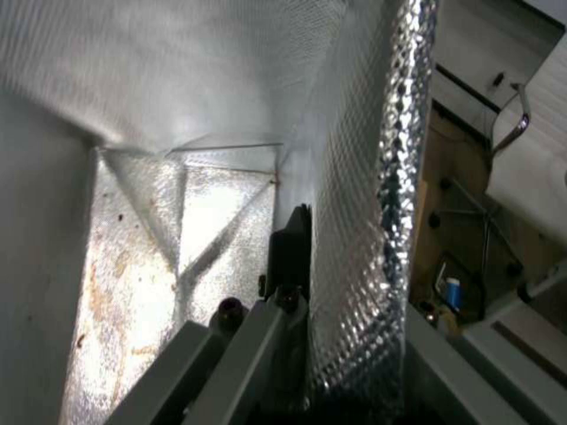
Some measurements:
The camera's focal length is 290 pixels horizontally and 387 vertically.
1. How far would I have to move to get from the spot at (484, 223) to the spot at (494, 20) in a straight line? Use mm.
Around 1159 mm.
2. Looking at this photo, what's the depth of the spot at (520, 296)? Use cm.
The spot at (520, 296) sits about 102.5 cm away.
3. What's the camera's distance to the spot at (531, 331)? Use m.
Its depth is about 1.100 m.
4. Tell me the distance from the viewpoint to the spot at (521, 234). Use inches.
About 77.8 in.
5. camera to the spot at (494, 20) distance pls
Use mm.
The depth is 2095 mm.
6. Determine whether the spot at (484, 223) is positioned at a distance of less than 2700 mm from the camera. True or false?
True
